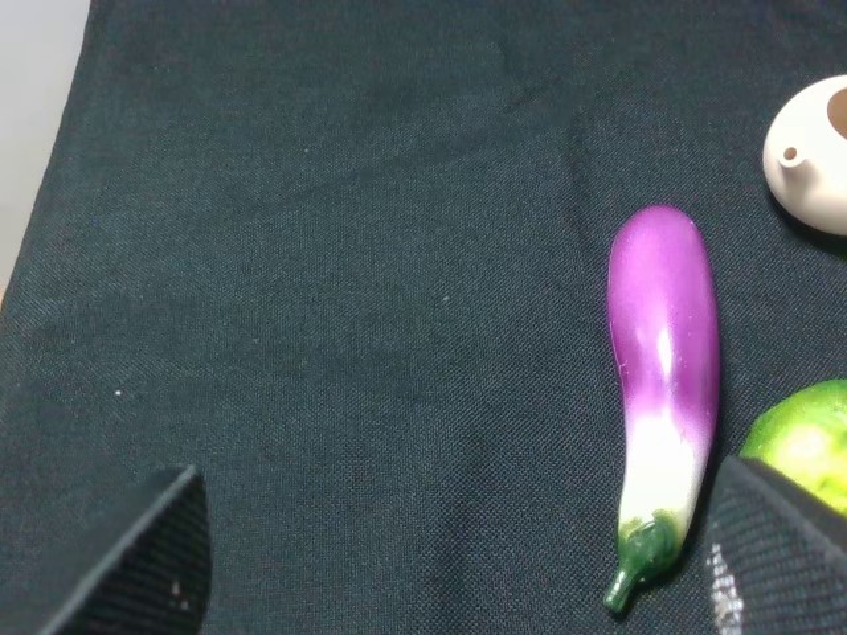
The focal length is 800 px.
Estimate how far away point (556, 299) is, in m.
0.419
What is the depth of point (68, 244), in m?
0.446
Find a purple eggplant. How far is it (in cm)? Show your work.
Pixel: (663, 307)
Opposite edges: (661, 572), (664, 207)
Size in the image = √((664 - 661)² + (572 - 207)²) = 365 px
Real size ≈ 17.7 cm
Depth = focal length × real size / size in the image = 800 × 17.7 / 365 = 38.8 cm
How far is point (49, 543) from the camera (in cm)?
35.8
